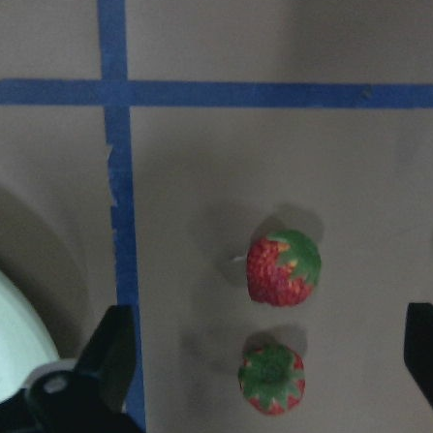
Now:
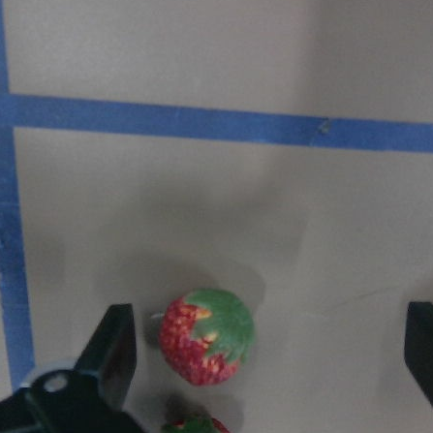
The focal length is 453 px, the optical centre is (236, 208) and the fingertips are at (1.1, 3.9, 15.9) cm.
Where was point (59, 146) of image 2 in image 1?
[164, 120]
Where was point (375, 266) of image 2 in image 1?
[410, 206]
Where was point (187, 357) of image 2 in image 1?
[275, 282]
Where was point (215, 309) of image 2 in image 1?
[292, 243]
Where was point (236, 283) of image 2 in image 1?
[302, 226]
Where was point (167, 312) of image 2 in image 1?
[250, 251]
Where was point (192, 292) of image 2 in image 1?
[270, 232]
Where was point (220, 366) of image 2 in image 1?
[300, 287]
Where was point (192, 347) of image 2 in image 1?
[278, 273]
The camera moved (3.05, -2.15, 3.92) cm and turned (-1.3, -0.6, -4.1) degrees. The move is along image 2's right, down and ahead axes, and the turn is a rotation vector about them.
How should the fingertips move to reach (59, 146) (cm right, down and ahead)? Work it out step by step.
In image 1: (164, 120)
Lens distortion: small
Corrected for the turn = (164, 120) rotated by (1.3, 0.6, 4.1) degrees = (175, 105)
Shift in x = 175 - 59 = 116 px
Pixels from centre = 175 - 236 = -61 px
Depth = (focal length · move right - pixels from centre · move ahead) / shift = (453 · 3.05 - (-61) · 3.92) / 116 = (1381.65 - (-239.12)) / 116 = 1620.77 / 116 = 14.0 cm
Right of the camera = (x - centre x) · depth / focal length = (59 - 236) · 14.0 / 453 = -5.5 cm
Down from the camera = (y - centre y) · depth / focal length = (146 - 208) · 14.0 / 453 = -1.9 cm
From the fingertips = (right, down, depth) - fingertips = (-5.5, -1.9, 14.0) - (1.1, 3.9, 15.9) = (-6.6, -5.8, -1.9) cm
Is that point where the fingertips would close? no
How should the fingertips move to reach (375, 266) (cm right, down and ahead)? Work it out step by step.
In image 1: (410, 206)
Lens distortion: small
Corrected for the turn = (410, 206) rotated by (1.3, 0.6, 4.1) degrees = (416, 208)
Shift in y = 208 - 266 = -58 px
Pixels from centre = 208 - 208 = 0 px
Depth = (focal length · move down - pixels from centre · move ahead) / shift = (453 · (-2.15) - 0 · 3.92) / (-58) = (-973.95 - 0) / (-58) = -973.95 / (-58) = 16.8 cm
Right of the camera = (x - centre x) · depth / focal length = (375 - 236) · 16.8 / 453 = 5.2 cm
Down from the camera = (y - centre y) · depth / focal length = (266 - 208) · 16.8 / 453 = 2.2 cm
From the fingertips = (right, down, depth) - fingertips = (5.2, 2.2, 16.8) - (1.1, 3.9, 15.9) = (4.1, -1.7, 0.9) cm
Is that point where the fingertips would close? maybe
